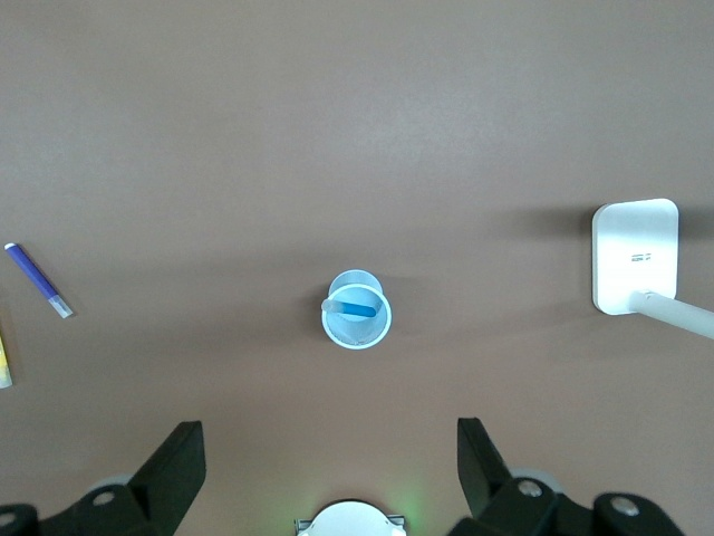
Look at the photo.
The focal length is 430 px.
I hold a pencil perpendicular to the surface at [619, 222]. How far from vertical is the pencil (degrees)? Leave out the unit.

4

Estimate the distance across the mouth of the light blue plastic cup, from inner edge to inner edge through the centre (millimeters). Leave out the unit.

81

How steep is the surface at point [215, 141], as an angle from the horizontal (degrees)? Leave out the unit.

0

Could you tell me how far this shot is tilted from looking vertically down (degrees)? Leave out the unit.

12

